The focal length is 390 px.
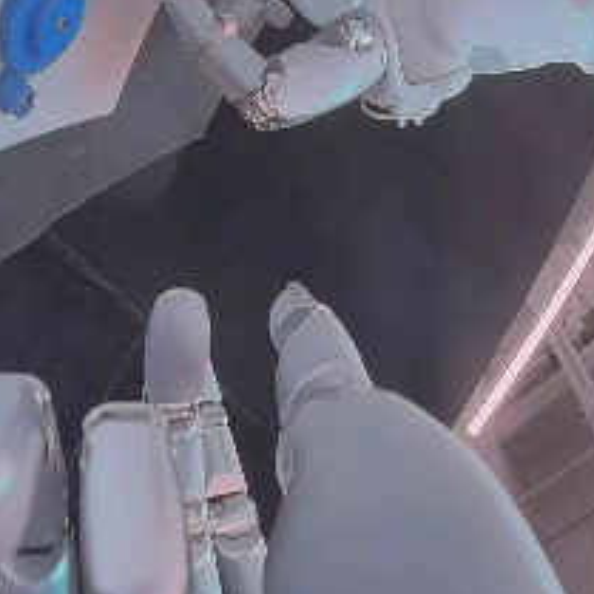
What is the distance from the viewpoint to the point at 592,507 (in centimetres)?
185.1

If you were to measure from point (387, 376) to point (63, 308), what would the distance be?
85.7 cm

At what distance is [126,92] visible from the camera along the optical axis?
371mm

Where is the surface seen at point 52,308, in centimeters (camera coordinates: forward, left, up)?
(77.2, 54.4, 0.6)

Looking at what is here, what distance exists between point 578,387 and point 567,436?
0.41m

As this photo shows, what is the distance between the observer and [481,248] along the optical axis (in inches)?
40.46

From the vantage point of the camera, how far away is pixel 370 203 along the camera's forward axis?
3.158 feet

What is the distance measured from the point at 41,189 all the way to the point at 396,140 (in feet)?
2.67

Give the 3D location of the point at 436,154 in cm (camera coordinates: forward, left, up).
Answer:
(95.4, -34.9, 30.4)

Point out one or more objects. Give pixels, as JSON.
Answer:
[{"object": "gear", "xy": [52, 7]}]

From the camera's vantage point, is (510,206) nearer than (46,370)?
No

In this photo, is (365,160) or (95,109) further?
(365,160)

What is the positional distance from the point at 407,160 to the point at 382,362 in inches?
17.49

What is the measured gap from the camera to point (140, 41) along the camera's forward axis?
0.33m

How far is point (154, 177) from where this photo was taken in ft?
2.86

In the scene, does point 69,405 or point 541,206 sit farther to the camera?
point 541,206

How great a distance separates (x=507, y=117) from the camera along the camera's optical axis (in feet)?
3.13

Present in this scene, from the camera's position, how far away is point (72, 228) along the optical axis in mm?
856
